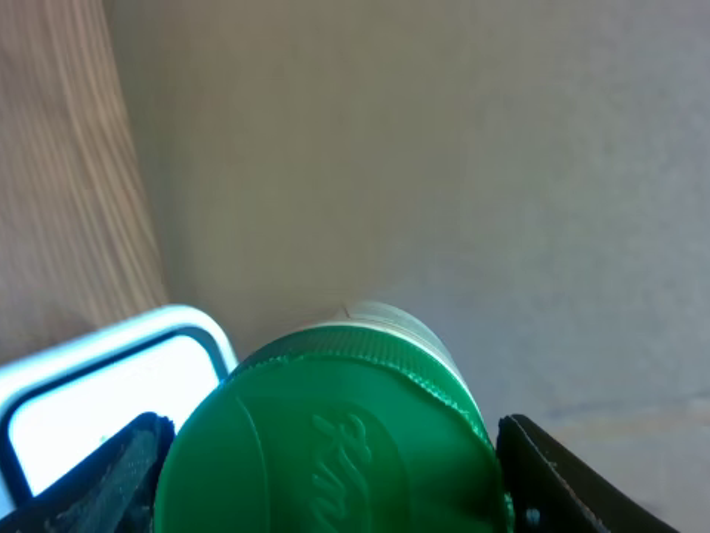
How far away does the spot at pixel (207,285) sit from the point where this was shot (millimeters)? about 318 millimeters
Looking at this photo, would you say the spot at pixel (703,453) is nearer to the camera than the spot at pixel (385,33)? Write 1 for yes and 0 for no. 1
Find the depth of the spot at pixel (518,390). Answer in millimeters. about 230 millimeters
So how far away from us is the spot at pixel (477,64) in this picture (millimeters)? about 241 millimeters
